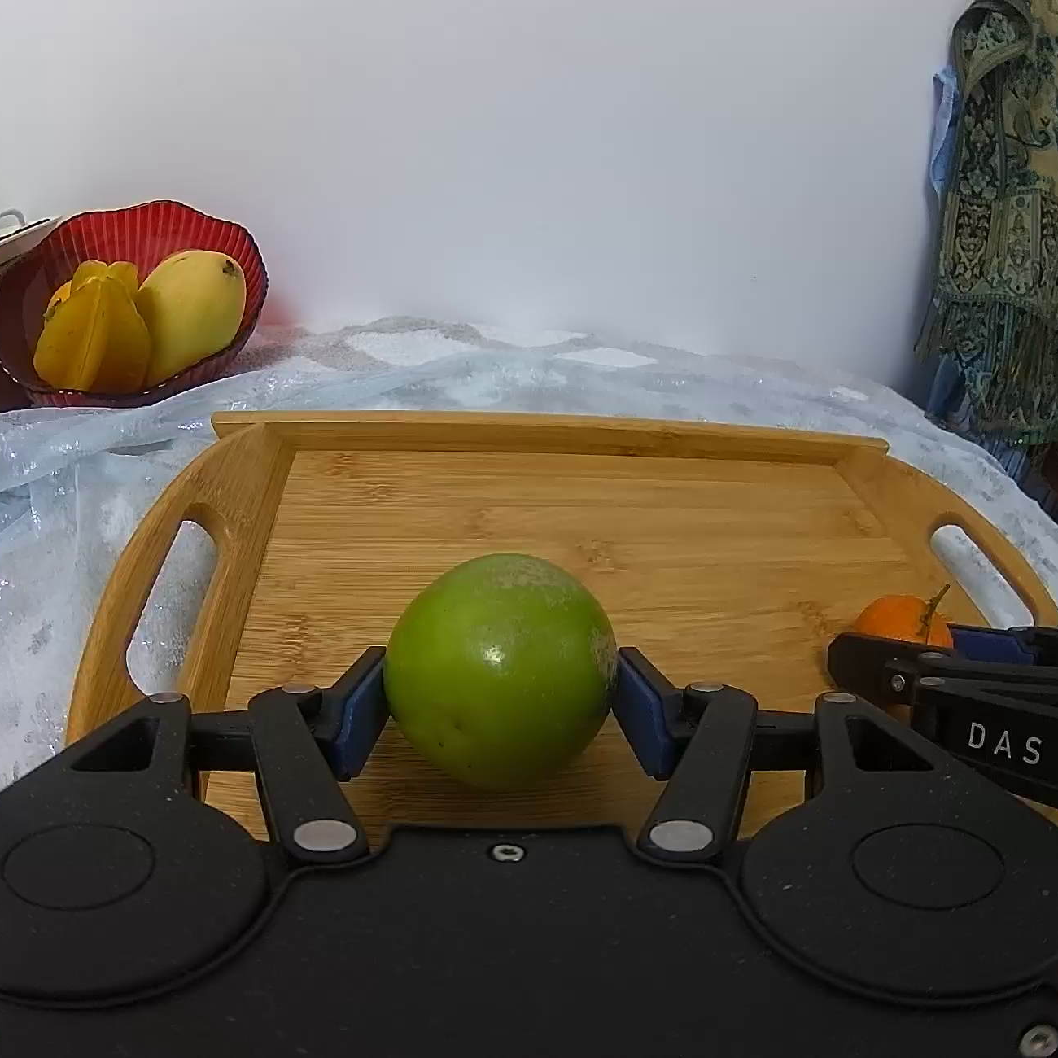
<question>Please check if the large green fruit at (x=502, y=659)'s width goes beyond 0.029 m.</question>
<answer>Yep</answer>
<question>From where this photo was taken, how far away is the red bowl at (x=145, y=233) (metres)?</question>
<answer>0.401</answer>
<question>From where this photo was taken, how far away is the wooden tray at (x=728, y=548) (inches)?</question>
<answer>9.9</answer>
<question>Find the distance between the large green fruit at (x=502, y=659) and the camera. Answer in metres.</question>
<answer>0.119</answer>
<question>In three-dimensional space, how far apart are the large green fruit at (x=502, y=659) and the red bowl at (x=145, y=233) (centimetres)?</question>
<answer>48.8</answer>
